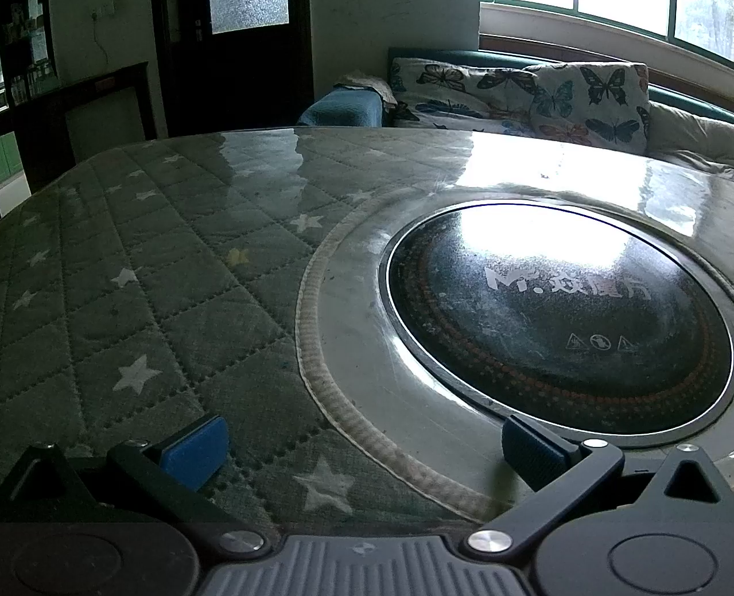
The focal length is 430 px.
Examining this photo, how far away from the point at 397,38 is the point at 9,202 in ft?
9.74

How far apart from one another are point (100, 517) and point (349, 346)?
0.15 metres

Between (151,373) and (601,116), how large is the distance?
190.9 cm

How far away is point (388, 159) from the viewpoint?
0.42 meters

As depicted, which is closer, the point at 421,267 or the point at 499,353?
the point at 499,353

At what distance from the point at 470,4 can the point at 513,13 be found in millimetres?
668

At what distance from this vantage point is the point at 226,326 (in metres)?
0.22

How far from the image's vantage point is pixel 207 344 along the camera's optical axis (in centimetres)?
20.5

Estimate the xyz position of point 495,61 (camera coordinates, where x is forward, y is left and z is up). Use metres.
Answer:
(1.634, -0.565, 1.055)

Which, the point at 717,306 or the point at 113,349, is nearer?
the point at 113,349

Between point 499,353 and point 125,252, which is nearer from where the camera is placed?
point 499,353

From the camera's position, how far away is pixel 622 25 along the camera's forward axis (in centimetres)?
197.7

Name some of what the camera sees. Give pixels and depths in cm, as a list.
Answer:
- round black induction cooktop (559, 314): 22.4 cm
- quilted star-patterned table cover (105, 285): 25.3 cm

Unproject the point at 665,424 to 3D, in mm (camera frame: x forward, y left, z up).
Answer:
(156, -138, -56)

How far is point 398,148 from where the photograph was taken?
1.509 feet

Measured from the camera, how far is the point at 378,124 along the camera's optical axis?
137.8 centimetres

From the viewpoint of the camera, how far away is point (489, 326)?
0.714 feet

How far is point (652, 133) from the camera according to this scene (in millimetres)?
1512
